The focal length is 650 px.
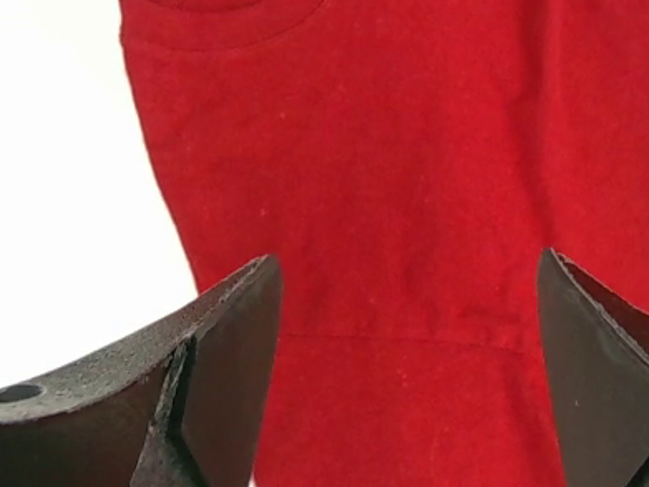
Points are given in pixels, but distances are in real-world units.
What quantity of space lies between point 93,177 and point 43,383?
0.811 ft

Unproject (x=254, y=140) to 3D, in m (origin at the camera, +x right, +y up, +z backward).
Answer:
(-0.034, 0.051, -0.328)

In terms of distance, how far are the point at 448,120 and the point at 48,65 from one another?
0.197 m

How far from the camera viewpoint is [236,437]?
0.119 m

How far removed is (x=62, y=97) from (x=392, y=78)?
16.0 cm

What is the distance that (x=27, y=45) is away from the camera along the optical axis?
31.5cm

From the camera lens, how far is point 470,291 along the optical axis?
0.343 meters

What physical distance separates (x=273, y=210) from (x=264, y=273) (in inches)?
7.58

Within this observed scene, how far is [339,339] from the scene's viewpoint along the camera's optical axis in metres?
0.332

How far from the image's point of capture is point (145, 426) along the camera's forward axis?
0.266 feet

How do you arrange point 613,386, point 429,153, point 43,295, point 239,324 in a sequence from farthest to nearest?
point 429,153, point 43,295, point 239,324, point 613,386

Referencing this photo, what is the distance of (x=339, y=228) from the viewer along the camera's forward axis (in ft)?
1.092

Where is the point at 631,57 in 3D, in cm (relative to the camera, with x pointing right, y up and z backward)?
(18.3, 11.0, -36.0)

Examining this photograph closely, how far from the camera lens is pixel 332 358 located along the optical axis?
331 millimetres

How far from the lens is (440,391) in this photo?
1.117ft

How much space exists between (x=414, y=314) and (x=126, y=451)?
0.270 meters

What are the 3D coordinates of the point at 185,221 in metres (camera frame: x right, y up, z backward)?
(-0.066, 0.011, -0.323)

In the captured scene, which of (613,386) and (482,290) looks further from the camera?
(482,290)

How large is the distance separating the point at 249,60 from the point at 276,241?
3.60 inches

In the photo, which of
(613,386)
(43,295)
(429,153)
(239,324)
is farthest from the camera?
(429,153)

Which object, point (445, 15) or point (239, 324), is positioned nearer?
point (239, 324)

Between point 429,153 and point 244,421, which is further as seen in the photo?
point 429,153

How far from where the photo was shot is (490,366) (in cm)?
34.4
